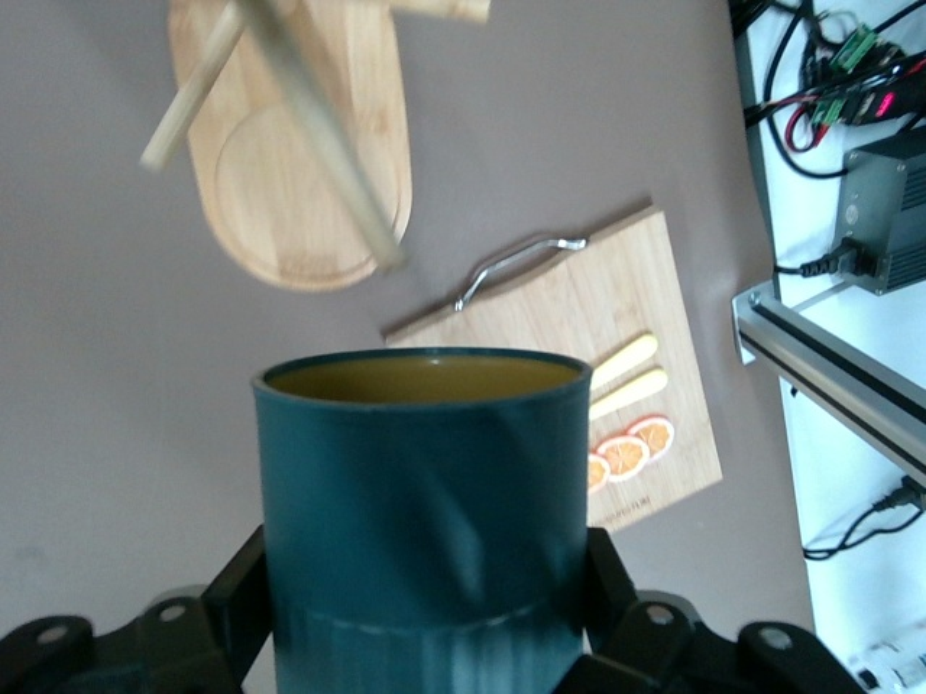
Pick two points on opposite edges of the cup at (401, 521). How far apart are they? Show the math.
True span ~ 6.7 cm
Opposite edges: (265, 521), (585, 521)
Span in the image = 585 - 265 = 320 px
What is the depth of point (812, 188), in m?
0.482
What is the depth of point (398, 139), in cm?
37.1
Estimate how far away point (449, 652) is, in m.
0.102
